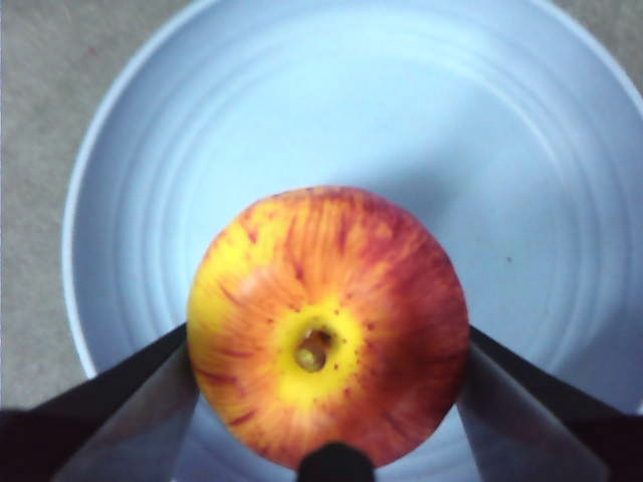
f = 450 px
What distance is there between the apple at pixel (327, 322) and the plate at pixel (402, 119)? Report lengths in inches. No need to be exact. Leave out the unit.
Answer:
4
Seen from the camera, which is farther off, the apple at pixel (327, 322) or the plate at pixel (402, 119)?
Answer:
plate
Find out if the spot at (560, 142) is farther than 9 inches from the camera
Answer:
nope
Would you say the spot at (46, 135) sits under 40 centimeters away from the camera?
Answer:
yep
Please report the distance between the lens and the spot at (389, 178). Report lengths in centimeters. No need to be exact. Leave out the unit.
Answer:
17
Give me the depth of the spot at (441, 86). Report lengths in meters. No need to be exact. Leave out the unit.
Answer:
0.17
